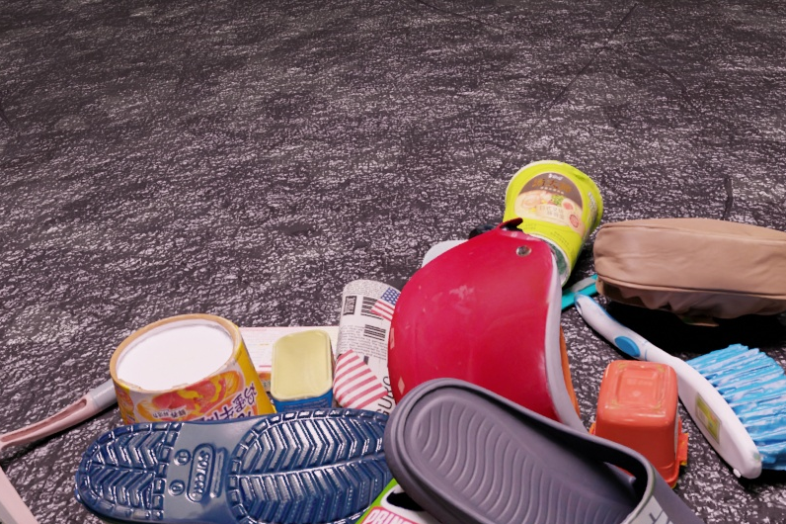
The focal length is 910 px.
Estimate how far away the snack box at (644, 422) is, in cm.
74.1
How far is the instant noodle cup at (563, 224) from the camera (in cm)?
97.6
